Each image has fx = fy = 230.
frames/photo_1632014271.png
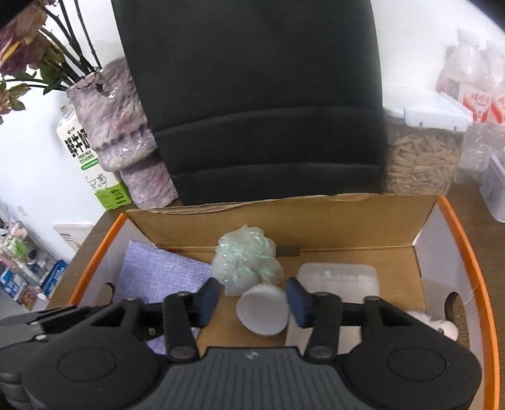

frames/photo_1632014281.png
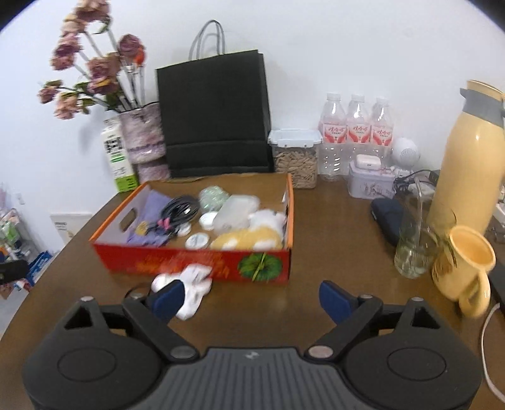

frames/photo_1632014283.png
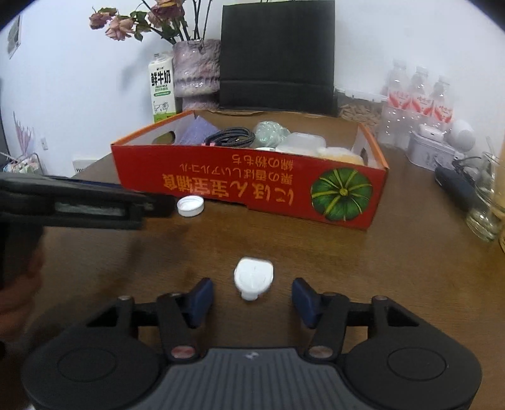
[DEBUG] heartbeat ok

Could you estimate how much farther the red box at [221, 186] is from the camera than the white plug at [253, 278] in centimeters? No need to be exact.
~8 cm
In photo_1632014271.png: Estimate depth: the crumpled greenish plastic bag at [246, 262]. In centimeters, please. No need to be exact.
~19 cm
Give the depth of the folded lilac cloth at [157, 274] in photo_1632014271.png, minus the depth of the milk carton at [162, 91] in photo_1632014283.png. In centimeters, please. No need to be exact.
-31 cm
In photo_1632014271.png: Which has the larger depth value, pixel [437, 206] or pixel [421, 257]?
pixel [421, 257]
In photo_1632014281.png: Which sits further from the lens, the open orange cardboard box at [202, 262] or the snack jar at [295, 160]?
the snack jar
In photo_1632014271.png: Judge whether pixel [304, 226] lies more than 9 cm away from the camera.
yes
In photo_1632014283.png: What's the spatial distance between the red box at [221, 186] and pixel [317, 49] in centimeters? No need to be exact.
~36 cm
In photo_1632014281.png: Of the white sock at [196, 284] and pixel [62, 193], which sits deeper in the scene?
pixel [62, 193]
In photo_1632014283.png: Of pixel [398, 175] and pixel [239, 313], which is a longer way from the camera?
pixel [398, 175]
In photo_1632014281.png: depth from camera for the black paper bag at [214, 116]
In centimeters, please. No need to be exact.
~47 cm
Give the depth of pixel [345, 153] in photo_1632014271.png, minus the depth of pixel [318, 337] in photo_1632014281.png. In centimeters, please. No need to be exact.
-4 cm
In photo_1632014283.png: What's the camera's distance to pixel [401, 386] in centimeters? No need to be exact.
~4 cm
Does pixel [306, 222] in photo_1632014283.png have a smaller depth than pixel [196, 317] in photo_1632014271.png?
no
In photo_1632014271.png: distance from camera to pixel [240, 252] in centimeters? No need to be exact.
~19 cm
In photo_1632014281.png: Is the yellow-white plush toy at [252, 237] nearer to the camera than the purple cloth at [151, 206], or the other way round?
the yellow-white plush toy
